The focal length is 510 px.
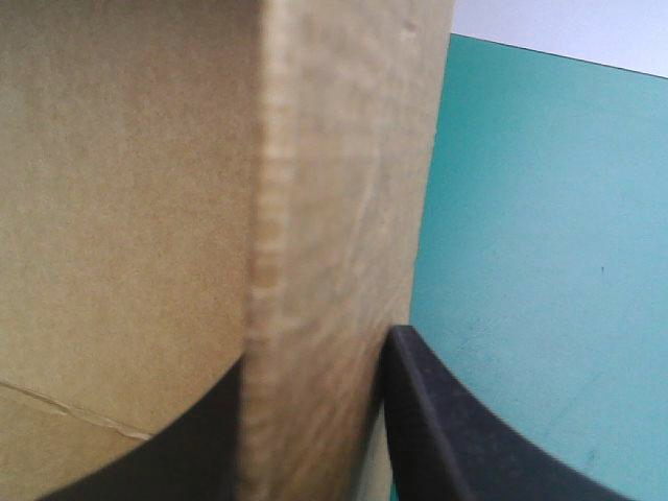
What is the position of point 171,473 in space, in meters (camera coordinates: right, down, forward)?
(-0.020, 0.030, 0.064)

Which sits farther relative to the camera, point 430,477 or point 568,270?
point 568,270

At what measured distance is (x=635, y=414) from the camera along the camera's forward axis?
1.237 ft

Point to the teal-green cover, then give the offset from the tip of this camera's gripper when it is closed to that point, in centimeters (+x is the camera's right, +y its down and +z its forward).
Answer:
[522,261], offset (16.4, -0.1, 32.9)

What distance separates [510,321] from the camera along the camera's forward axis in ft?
1.41

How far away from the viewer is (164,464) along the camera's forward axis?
66mm

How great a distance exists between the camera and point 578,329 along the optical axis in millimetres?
414

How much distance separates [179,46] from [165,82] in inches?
0.46

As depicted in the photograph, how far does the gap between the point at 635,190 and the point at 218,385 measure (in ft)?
1.54

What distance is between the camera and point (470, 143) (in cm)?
52.0

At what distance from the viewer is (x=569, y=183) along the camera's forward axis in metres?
0.48

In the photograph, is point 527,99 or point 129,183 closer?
point 129,183

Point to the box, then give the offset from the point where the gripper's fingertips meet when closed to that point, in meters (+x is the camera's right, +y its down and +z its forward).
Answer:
(126, 209), offset (-0.069, -0.038, 0.047)

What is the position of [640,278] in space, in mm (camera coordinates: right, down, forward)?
(249, 42, 422)

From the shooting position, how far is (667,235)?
17.08 inches

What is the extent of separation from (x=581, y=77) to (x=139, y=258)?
504 mm

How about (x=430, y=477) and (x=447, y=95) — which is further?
(x=447, y=95)

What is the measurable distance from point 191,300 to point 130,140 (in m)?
0.05

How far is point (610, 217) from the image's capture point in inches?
17.80
